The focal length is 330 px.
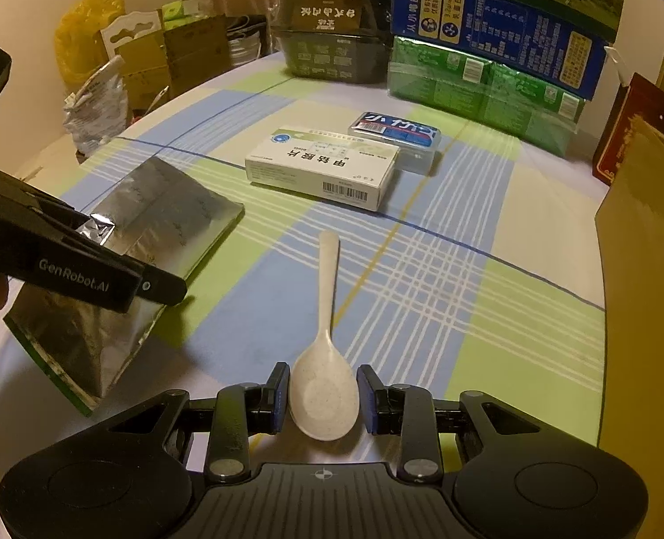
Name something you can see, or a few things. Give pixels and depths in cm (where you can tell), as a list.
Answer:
- blue carton [501, 26]
- white speckled spoon [324, 366]: 14.7 cm

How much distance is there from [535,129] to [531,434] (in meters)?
0.42

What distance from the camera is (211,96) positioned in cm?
43.6

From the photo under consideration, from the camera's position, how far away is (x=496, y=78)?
32.6cm

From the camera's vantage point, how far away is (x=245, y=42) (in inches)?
46.00

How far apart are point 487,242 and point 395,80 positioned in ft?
0.95

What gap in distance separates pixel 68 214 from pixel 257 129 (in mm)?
244

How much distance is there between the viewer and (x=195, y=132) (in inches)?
14.09

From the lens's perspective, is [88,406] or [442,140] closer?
[88,406]

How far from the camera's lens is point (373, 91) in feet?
1.44

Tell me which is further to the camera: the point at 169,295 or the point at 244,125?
the point at 244,125

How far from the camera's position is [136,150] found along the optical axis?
34.0 cm

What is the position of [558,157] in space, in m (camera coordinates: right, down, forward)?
(0.300, -0.153, 0.348)

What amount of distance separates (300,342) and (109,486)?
0.15m

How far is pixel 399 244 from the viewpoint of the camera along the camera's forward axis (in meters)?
0.24

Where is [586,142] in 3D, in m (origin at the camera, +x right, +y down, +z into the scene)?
(0.421, -0.219, 0.402)

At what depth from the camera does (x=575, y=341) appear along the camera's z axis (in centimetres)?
18.3

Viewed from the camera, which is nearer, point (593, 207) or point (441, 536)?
point (441, 536)
